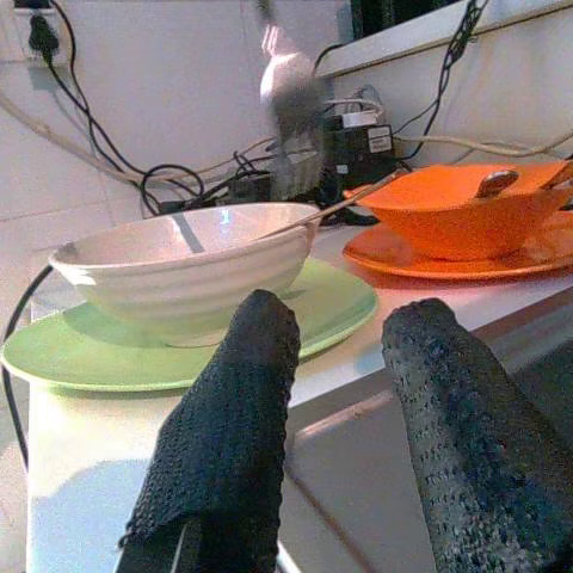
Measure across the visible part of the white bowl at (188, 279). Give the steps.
Real size ≈ 11.9 cm
Edges: (85, 297), (303, 260)
Size in pixels = √((303 - 85)² + (297 - 260)²) = 221 px
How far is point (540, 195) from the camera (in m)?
0.314
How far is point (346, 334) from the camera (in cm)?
24.9
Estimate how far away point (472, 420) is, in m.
0.066
